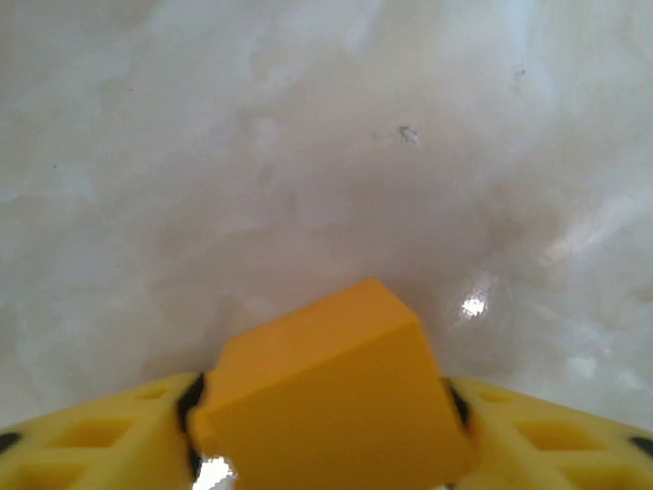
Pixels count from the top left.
### Estimate the true distance between the point at <447, 53> and the orange lego located at <337, 392>. Tell me briefly.
roughly 7.6 centimeters

### How much distance separates the camera from the point at <377, 456>? Tell me briefly.
Roughly 6.7 centimeters from the viewpoint.

### Is the orange lego located at <337, 392> nearer to the camera than the point at <643, 309>, or the other way round? Tell me briefly.
The nearer one is the orange lego located at <337, 392>.

### How far are the point at <377, 456> and the point at <643, 309> from each other? Tell me briefly.
Straight line: 8.6 centimeters.

### Estimate the distance between the camera and the point at <559, 362>. Tell me briefly.
It's about 10.4 centimeters away.

